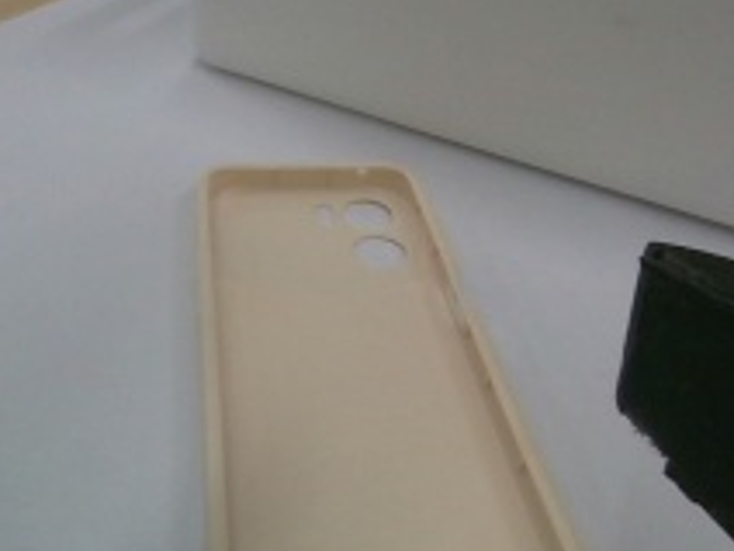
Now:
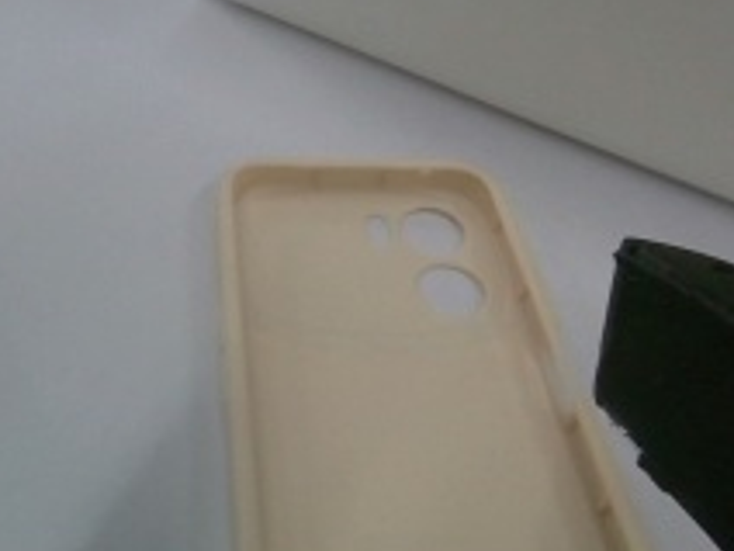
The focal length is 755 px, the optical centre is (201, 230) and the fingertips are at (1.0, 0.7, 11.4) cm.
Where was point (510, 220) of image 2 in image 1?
[426, 203]
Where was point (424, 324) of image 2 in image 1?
[357, 274]
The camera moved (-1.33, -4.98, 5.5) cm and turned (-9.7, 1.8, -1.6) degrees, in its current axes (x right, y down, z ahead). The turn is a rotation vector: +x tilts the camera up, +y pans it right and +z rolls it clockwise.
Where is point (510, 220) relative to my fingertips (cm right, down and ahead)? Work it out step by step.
In image 1: (426, 203)
Lens distortion: small
Without the rotation = (426, 203) rotated by (9.7, -1.8, 1.6) degrees = (407, 80)
Parallax in y = 80 − 220 = -140 px
Pixels from centre = 80 − 230 = -150 px
Depth = (focal length × move down − pixels from centre × move ahead) ÷ parallax = (755 × (-4.98) − (-150) × 5.5) ÷ (-140) = (-3759.9 − (-825)) ÷ (-140) = -2934.9 ÷ (-140) = 21.0 cm
Right of the camera = (x − centre x) × depth ÷ focal length = (510 − 201) × 21.0 ÷ 755 = 8.6 cm
Down from the camera = (y − centre y) × depth ÷ focal length = (220 − 230) × 21.0 ÷ 755 = -0.3 cm
Offset = (right, down, depth) − fingertips = (8.6, -0.3, 21.0) − (1.0, 0.7, 11.4) = (7.6, -1.0, 9.6) cm
Between the fingers? no
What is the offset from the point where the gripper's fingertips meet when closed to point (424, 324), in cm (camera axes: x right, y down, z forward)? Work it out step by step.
In image 1: (357, 274)
Lens distortion: small
Without the rotation = (357, 274) rotated by (9.7, -1.8, 1.6) degrees = (333, 150)
Parallax in y = 150 − 324 = -174 px
Pixels from centre = 150 − 230 = -80 px
Depth = (focal length × move down − pixels from centre × move ahead) ÷ parallax = (755 × (-4.98) − (-80) × 5.5) ÷ (-174) = (-3759.9 − (-440)) ÷ (-174) = -3319.9 ÷ (-174) = 19.1 cm
Right of the camera = (x − centre x) × depth ÷ focal length = (424 − 201) × 19.1 ÷ 755 = 5.6 cm
Down from the camera = (y − centre y) × depth ÷ focal length = (324 − 230) × 19.1 ÷ 755 = 2.4 cm
Offset = (right, down, depth) − fingertips = (5.6, 2.4, 19.1) − (1.0, 0.7, 11.4) = (4.6, 1.7, 7.7) cm
Between the fingers? no
